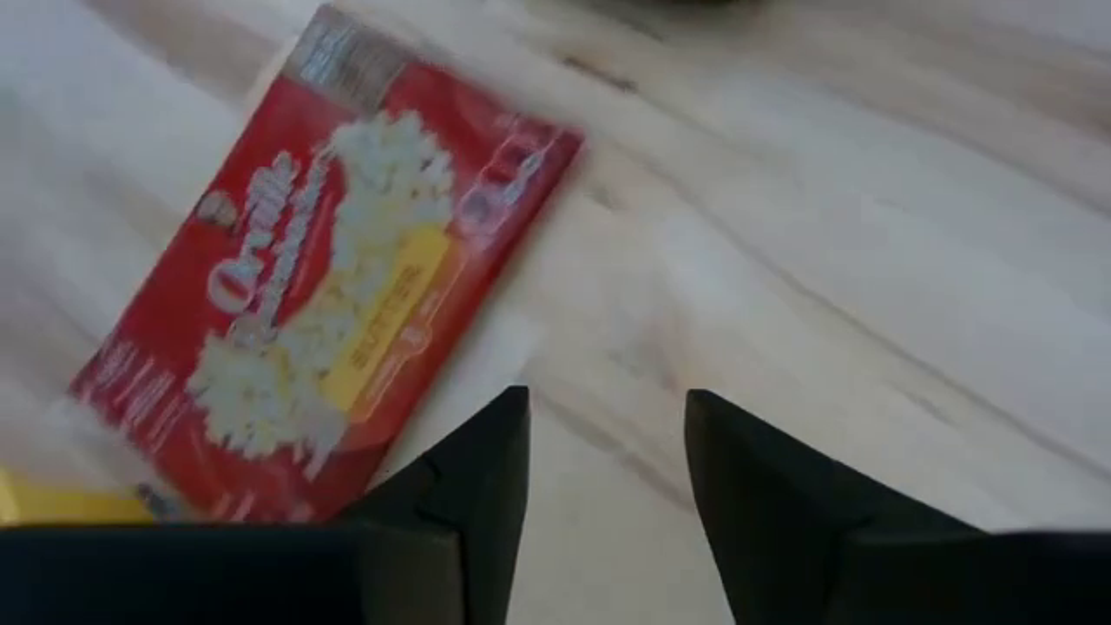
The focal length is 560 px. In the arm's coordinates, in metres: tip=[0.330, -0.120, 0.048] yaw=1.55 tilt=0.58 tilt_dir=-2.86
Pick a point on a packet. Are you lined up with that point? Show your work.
Packet: pixel (261, 370)
Going straight down, the gripper lands at: (631, 414)
Offset right in the image ~ -0.116 m
Offset up in the image ~ 0.014 m
Image right, in the arm's axes = (cos(yaw), sin(yaw)) = (cos(1.55), sin(1.55)) = (0.021, 1.000)
Image up, in the arm's axes = (-sin(yaw), cos(yaw)) = (-1.000, 0.021)
Move = offset right * image right + offset up * image up = -0.116 * (0.021, 1.000) + 0.014 * (-1.000, 0.021) = (-0.016, -0.116) m
Target = tip + move = (0.330, -0.120) + (-0.016, -0.116) = (0.314, -0.236) m
Distance to move = sqrt((-0.016)**2 + (-0.116)**2) = 0.117 m
Lined up (within 0.02 m)? 0.117 >= 0.02, so no
